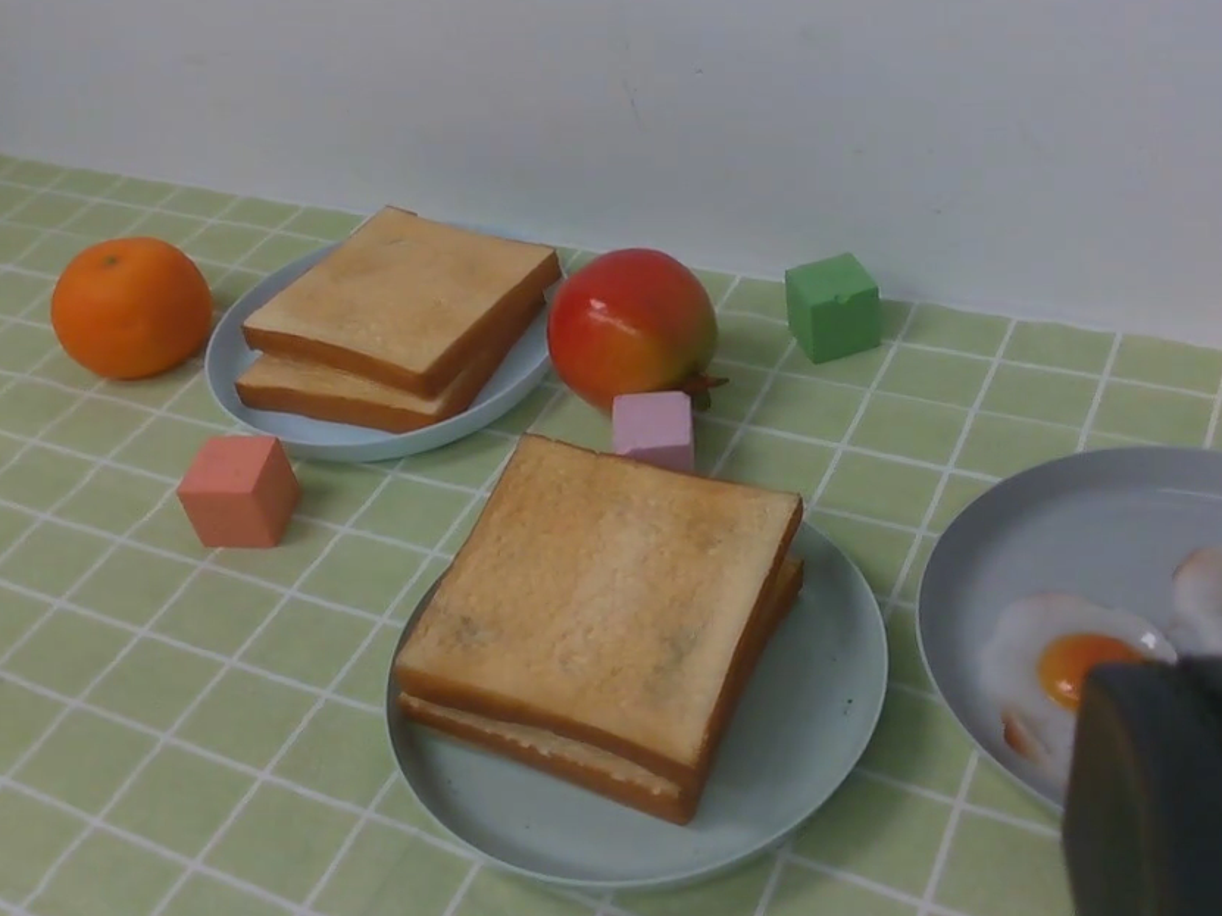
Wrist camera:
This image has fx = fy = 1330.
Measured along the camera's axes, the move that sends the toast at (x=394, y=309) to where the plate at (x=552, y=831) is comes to 9 cm right, 20 cm down and 20 cm back.
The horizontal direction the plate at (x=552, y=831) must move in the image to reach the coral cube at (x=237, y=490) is left.
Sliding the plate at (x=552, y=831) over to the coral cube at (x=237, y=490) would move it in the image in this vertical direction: up.
